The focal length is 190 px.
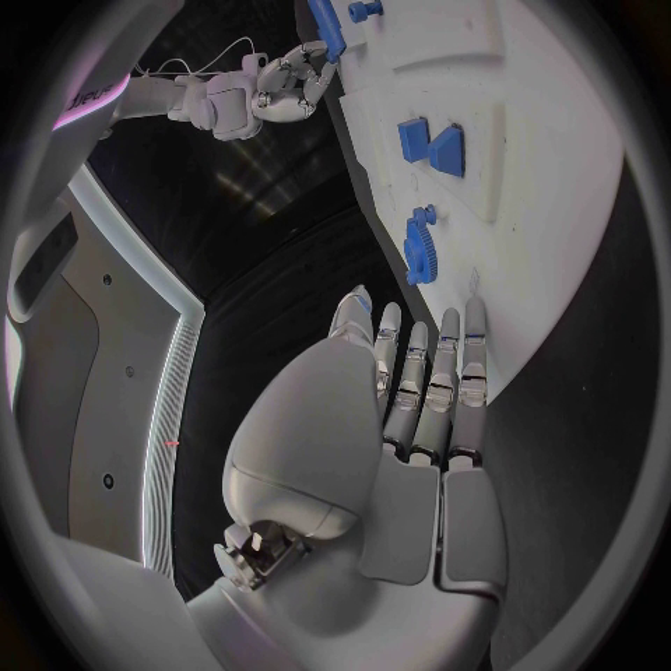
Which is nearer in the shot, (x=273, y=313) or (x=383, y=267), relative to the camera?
(x=383, y=267)

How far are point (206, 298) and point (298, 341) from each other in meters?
1.140

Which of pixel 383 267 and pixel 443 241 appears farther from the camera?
pixel 383 267

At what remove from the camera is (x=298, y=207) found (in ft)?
3.402

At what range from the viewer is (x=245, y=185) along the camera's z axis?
86.2 cm

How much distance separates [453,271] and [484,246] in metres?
0.055

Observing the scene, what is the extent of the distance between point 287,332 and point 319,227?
0.593 m

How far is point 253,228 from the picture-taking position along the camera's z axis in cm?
107.2

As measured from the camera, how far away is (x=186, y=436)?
0.969 meters

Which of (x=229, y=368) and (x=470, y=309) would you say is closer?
(x=470, y=309)

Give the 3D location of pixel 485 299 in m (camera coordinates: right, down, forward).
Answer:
(0.106, -0.021, 0.110)

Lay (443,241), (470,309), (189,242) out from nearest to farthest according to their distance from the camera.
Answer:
(470,309) < (443,241) < (189,242)

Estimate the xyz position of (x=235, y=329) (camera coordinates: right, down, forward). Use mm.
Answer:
(-625, -40, 1090)

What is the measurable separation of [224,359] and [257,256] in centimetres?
61.3

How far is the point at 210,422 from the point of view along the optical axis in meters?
0.912

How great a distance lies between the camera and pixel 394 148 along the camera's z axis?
0.161 metres

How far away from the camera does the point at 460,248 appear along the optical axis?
122 mm

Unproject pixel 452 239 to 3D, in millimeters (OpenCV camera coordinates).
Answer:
(94, -63, 129)

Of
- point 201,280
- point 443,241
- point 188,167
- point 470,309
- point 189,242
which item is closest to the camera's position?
point 470,309

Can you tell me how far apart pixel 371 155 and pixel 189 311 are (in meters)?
1.584

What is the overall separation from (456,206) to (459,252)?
31 mm

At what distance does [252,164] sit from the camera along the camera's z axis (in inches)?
31.05

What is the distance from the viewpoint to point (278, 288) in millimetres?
1045
